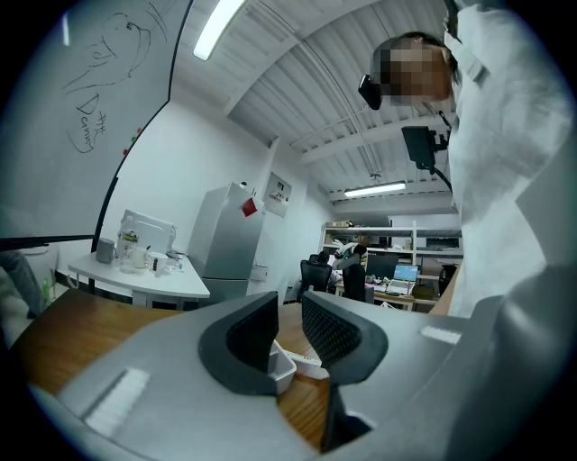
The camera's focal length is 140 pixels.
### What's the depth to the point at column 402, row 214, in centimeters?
About 283.7 centimeters

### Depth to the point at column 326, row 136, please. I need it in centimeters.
About 195.4 centimeters

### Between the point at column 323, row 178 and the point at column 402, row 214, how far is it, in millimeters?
About 2214 millimeters

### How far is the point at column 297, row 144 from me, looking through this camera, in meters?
About 2.283 meters

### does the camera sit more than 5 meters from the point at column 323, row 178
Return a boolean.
False

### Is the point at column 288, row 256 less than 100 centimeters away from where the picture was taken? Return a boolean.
False

